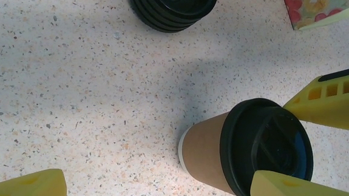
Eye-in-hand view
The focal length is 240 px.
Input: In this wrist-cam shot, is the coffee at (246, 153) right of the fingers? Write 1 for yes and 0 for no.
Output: 1
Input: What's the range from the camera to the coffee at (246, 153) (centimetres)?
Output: Around 17.1 centimetres.
